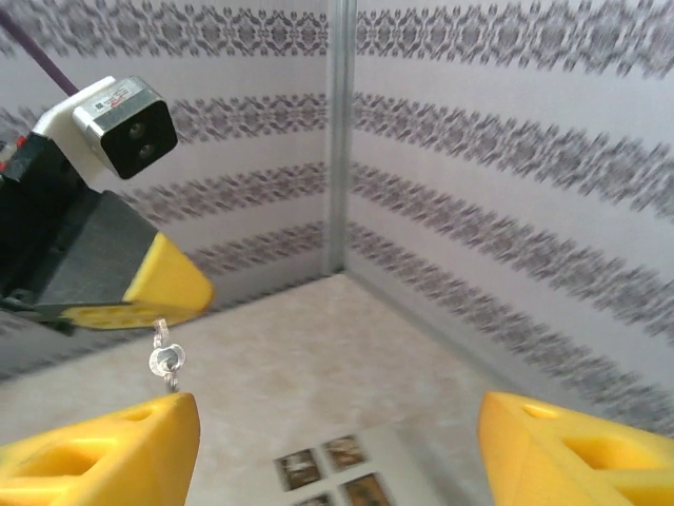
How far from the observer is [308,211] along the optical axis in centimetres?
89.8

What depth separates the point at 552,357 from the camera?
0.59 m

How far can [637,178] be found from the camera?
45.5cm

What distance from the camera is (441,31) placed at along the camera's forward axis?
61.6 centimetres

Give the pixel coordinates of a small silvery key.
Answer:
(165,359)

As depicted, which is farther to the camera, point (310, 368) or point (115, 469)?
point (310, 368)

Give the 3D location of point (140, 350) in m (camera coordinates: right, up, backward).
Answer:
(-0.326, -0.154, -0.683)

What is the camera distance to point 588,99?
1.565 feet

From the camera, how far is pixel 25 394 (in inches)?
23.24

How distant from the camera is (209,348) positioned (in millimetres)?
692

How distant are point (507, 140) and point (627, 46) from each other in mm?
167

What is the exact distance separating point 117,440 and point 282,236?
2.702ft

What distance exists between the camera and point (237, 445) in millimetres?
527

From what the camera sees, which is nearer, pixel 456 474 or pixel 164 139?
pixel 164 139

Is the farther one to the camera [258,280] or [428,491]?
[258,280]

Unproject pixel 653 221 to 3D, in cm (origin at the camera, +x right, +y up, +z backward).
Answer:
(34.9, 3.9, -45.1)

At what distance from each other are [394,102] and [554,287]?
40.4 cm

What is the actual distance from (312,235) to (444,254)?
1.067 ft
